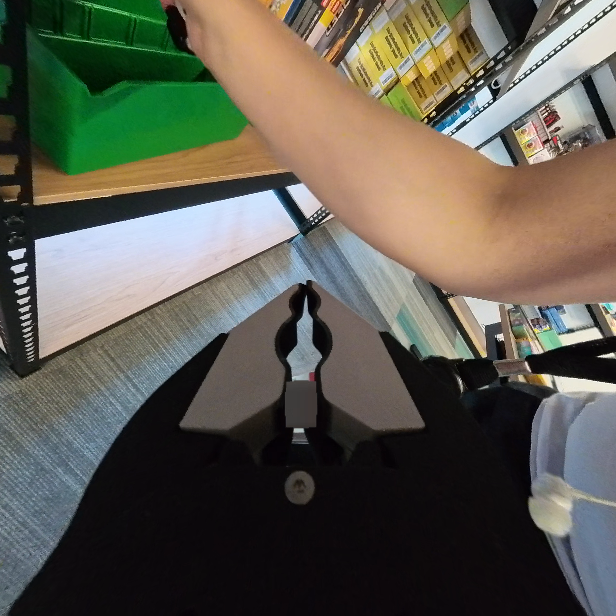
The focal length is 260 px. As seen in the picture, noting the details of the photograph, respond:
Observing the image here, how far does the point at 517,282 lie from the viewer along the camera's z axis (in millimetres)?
185

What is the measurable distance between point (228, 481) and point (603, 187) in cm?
23.1

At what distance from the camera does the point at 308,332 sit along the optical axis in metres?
1.342

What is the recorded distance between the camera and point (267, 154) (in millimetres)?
462

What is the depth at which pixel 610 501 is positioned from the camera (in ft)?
0.515

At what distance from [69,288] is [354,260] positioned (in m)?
1.657

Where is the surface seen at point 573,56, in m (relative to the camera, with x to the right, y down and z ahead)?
(2.237, -2.121, 2.177)

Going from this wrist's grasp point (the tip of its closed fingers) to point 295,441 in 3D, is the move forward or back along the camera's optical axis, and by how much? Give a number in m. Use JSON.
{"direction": "forward", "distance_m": 0.145}

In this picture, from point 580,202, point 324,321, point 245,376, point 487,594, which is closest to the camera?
point 487,594

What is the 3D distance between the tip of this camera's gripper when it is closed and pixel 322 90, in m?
0.132

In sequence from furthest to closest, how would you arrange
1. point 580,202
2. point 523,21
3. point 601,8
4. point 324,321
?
point 601,8 → point 523,21 → point 580,202 → point 324,321

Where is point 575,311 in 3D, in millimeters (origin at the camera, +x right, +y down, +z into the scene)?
(3084, 35, 2977)

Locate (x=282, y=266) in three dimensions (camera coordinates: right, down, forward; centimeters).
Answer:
(-13.6, -22.6, 139.4)

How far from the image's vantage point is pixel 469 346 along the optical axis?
3184 millimetres

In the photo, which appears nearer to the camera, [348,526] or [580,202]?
[348,526]

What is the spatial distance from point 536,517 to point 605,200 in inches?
7.47

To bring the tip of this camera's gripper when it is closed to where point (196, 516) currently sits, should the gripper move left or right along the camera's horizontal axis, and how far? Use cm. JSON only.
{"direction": "left", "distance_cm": 1.9}

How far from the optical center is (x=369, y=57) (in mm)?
1126

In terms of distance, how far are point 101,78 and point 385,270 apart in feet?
7.284

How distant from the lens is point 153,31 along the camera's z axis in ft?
0.906

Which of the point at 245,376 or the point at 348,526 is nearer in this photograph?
the point at 348,526

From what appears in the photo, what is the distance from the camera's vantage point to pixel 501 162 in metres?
2.661

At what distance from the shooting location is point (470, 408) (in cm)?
24.5

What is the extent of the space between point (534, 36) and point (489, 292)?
1126mm

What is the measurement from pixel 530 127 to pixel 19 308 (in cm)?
317.0

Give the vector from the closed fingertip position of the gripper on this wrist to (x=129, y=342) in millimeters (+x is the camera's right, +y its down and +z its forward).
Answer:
(-546, 121, 637)

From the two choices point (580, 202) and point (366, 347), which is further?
point (580, 202)
